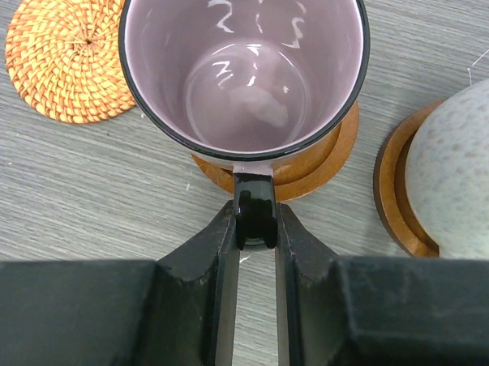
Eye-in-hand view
which way to nudge the arm for the bare woven coaster at <69, 50>, left or right
left

Work out how far left or right the brown wooden coaster at <324, 159> is from the claw. (in cm)
right: 4.1

Report the depth value at the brown wooden coaster at <324, 159>. (in cm)
19.1

